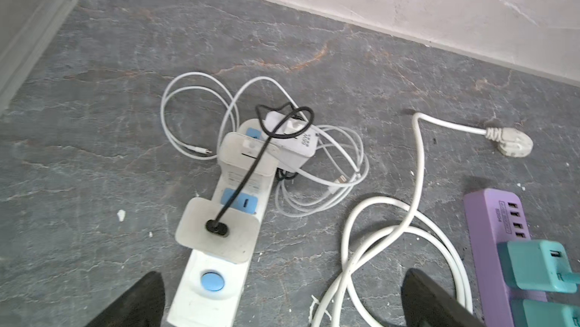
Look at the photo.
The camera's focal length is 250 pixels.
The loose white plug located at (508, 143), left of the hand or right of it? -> The loose white plug located at (508, 143)? right.
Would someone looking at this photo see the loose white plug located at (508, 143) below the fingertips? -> No.
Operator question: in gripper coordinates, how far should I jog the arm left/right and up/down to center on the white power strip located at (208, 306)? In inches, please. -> It's 2.4 inches to the left and 4.5 inches down in the gripper's frame.
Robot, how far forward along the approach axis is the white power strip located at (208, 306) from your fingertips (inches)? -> Still 2.6 inches.
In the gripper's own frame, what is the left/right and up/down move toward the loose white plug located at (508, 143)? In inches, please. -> To center the loose white plug located at (508, 143) on the tool axis, the gripper moves 12.0 inches to the right and 2.5 inches down.
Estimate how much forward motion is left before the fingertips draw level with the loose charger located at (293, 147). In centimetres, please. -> About 13.4 centimetres, forward only.
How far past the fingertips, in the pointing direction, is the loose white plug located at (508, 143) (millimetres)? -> 237 millimetres or so.
